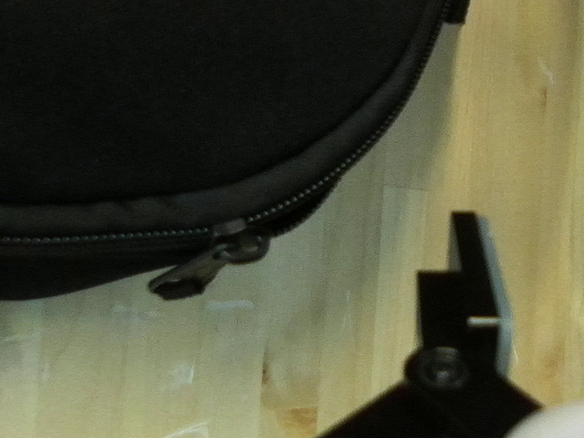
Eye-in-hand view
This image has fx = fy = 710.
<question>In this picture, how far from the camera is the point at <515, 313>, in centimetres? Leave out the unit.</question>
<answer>38.7</answer>
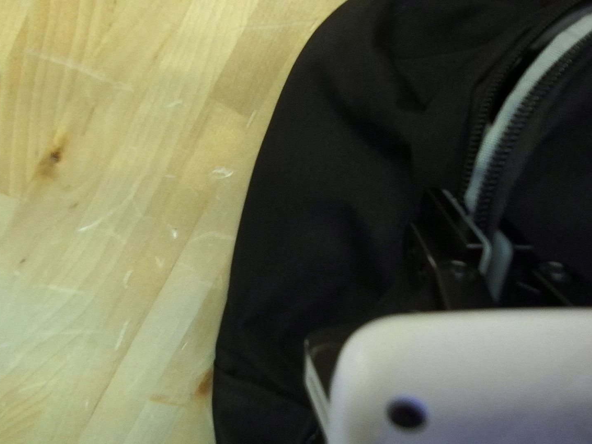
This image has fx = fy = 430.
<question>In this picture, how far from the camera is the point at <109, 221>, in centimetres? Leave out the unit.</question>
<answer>22.7</answer>
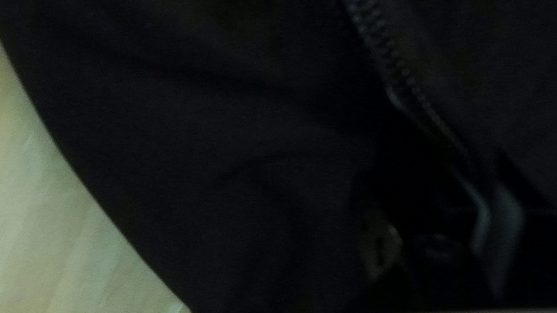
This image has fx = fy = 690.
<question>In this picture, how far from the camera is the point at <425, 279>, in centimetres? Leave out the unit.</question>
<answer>12.0</answer>
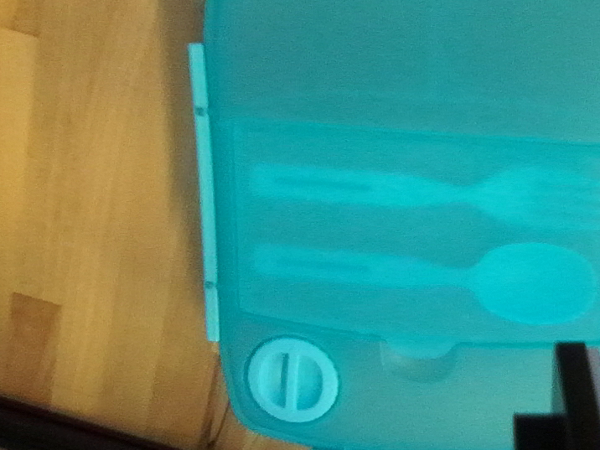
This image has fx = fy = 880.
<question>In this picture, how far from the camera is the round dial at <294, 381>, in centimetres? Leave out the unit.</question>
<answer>40.0</answer>
